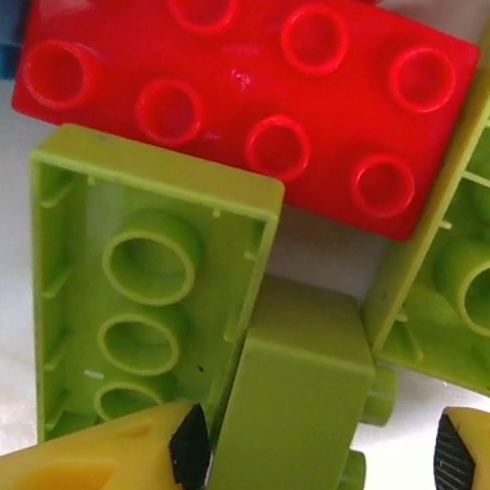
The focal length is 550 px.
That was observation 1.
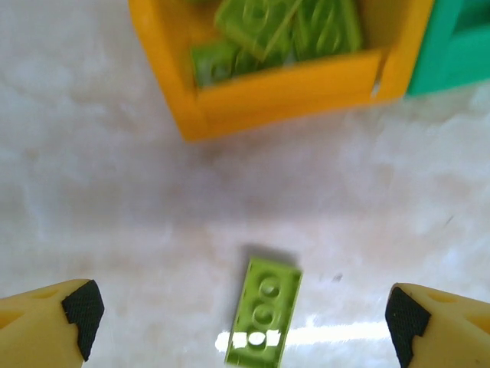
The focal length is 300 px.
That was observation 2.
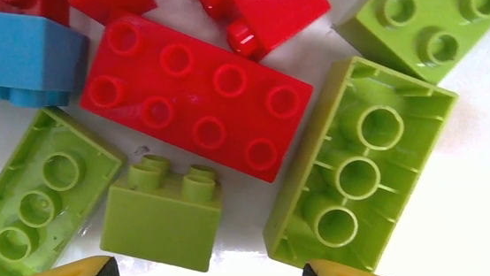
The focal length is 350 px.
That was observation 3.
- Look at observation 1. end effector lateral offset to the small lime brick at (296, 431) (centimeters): left by 0.4
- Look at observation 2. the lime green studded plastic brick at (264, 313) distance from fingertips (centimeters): 9.6
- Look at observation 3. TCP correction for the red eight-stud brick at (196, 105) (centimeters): left by 0.4, then up by 3.8
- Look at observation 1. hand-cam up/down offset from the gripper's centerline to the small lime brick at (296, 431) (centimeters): up by 1.0
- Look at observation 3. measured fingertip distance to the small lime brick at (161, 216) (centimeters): 2.1
